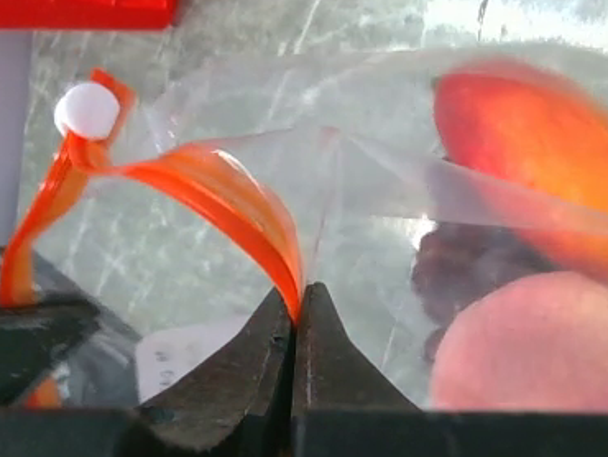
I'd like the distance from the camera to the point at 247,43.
The point at 247,43 sits about 47.9 cm away.
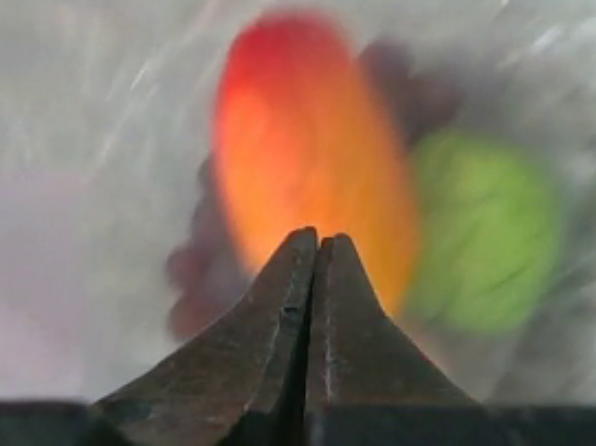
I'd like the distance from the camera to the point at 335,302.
The point at 335,302 sits about 10.9 cm away.
